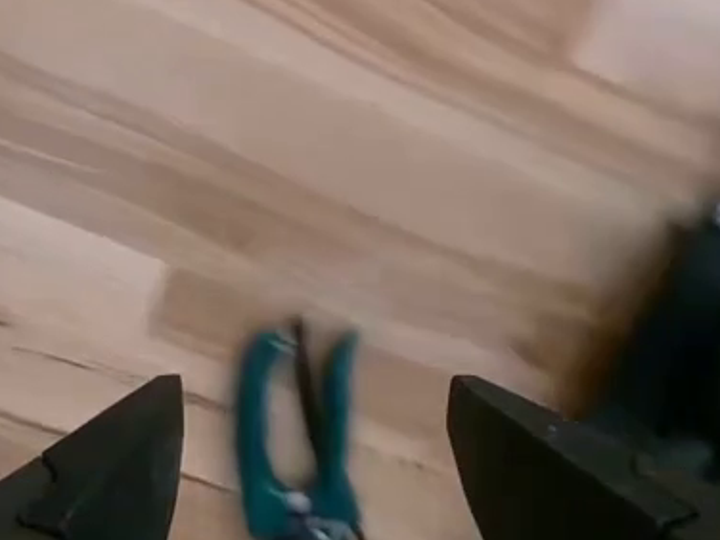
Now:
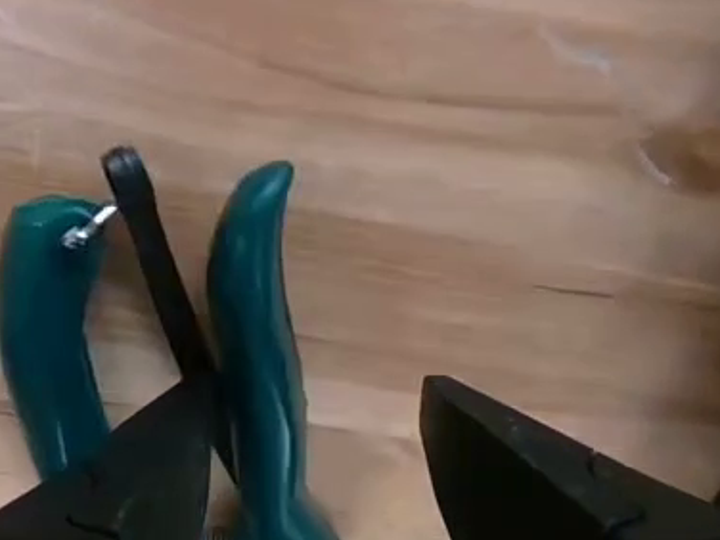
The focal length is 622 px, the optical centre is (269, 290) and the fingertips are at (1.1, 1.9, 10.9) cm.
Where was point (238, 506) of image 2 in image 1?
[319, 471]
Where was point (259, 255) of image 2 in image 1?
[346, 361]
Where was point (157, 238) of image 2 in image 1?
[304, 356]
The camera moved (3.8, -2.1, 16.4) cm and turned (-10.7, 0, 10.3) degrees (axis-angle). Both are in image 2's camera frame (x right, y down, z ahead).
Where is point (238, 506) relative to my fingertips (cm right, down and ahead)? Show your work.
Match in image 1: (319, 471)
Lens distortion: small
Corrected for the turn = (319, 471) rotated by (10.7, 0, -10.3) degrees = (338, 339)
Shift in y = 339 - 506 = -167 px
Pixels from centre = 339 - 290 = 49 px
Depth = (focal length · move down - pixels from centre · move ahead) / shift = (622 · (-2.1) - 49 · 16.4) / (-167) = (-1306.2 - 803.6) / (-167) = -2109.8 / (-167) = 12.6 cm
Right of the camera = (x - centre x) · depth / focal length = (238 - 269) · 12.6 / 622 = -0.6 cm
Down from the camera = (y - centre y) · depth / focal length = (506 - 290) · 12.6 / 622 = 4.4 cm
From the fingertips = (right, down, depth) - fingertips = (-0.6, 4.4, 12.6) - (1.1, 1.9, 10.9) = (-1.7, 2.5, 1.7) cm
Would closing now pinch that exact spot? no
